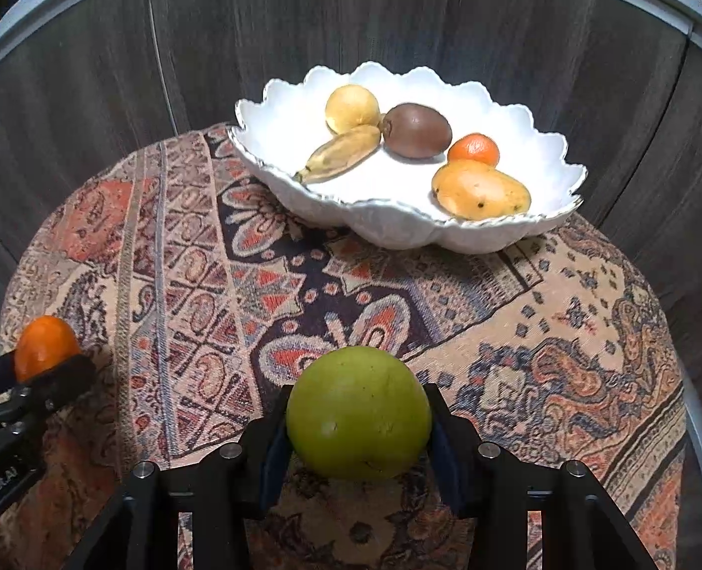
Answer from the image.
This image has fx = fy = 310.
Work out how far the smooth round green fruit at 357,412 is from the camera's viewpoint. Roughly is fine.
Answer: 8 cm.
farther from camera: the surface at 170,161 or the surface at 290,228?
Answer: The surface at 170,161.
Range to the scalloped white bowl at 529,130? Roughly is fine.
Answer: 24 cm.
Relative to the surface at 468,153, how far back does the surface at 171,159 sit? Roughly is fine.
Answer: 7 cm.
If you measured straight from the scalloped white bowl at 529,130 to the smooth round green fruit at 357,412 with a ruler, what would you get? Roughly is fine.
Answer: 31 cm.
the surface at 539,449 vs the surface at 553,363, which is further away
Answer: The surface at 553,363.
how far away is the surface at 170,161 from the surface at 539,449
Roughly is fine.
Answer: 41 cm.
